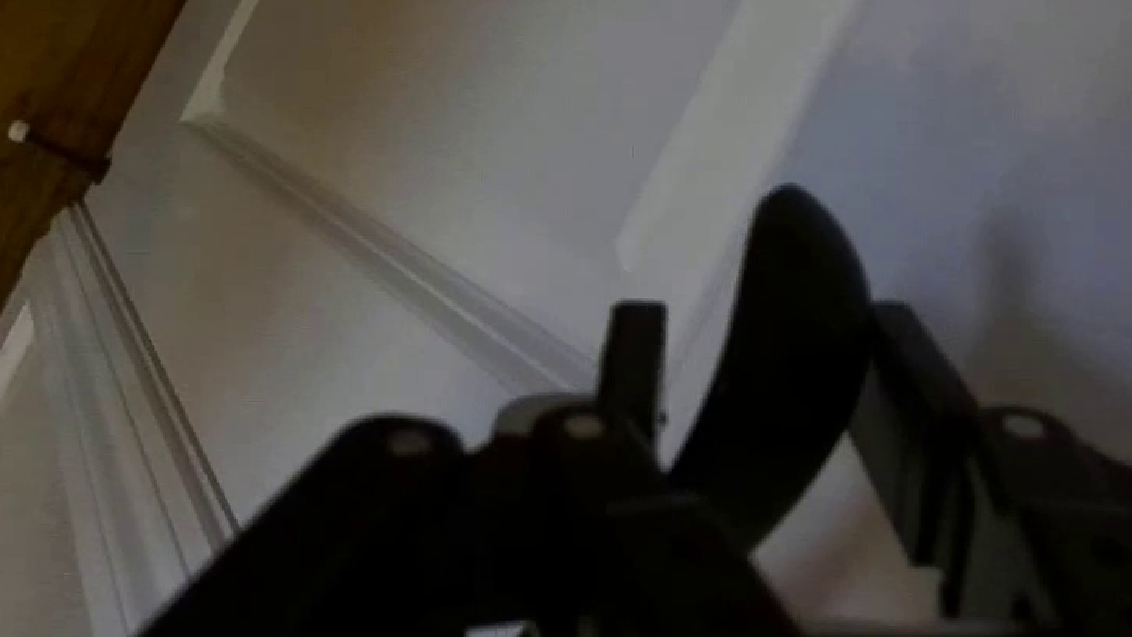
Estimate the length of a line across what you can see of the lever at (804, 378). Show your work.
Actual span: about 2.1 cm
Endpoints: (721, 352), (857, 396)
Span in pixels = sqrt((857 - 721)^2 + (396 - 352)^2) = 143 px
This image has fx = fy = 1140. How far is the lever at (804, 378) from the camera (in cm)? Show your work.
Depth = focal length * actual span / span in pixels = 1140 * 2.1 / 143 = 16.7 cm
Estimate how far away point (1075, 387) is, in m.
0.190
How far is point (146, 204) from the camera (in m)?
0.782
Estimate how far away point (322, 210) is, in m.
0.504
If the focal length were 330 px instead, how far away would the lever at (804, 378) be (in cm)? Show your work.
Depth = focal length * actual span / span in pixels = 330 * 2.1 / 143 = 4.8 cm
